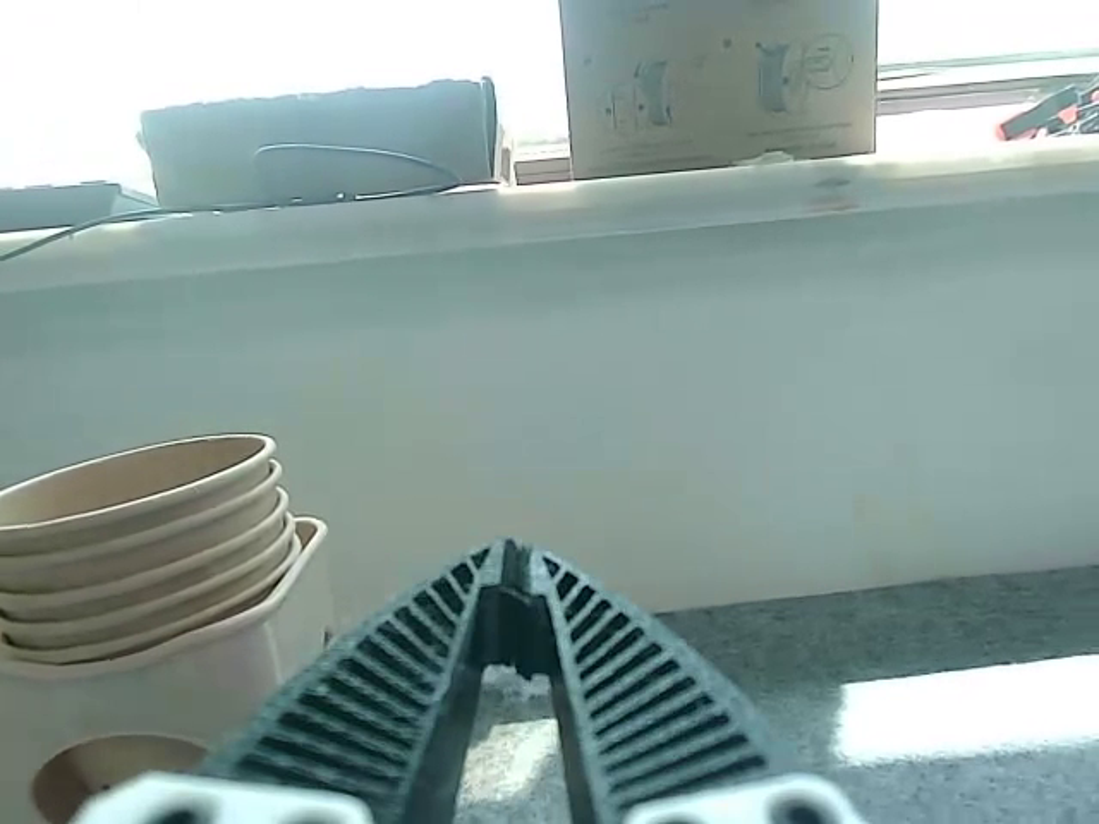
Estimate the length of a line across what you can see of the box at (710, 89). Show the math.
Actual span ~ 18.6 cm
Edge pixels: (567, 89), (874, 89)
Apparent span = 874 - 567 = 307 px
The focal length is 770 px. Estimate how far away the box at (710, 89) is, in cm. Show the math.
Distance = focal length * actual span / apparent span = 770 * 18.6 / 307 = 46.7 cm
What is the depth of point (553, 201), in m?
0.418
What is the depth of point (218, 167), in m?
0.421
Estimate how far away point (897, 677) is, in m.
0.413
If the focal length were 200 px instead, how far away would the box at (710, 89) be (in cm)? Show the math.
Distance = focal length * actual span / apparent span = 200 * 18.6 / 307 = 12.1 cm
